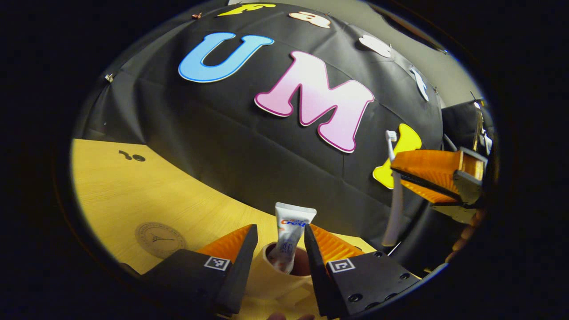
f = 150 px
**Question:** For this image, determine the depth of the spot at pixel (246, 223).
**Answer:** 14.2 inches

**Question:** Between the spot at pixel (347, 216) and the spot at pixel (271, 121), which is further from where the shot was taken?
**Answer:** the spot at pixel (347, 216)

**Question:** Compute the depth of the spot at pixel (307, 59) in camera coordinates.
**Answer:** 14.4 inches

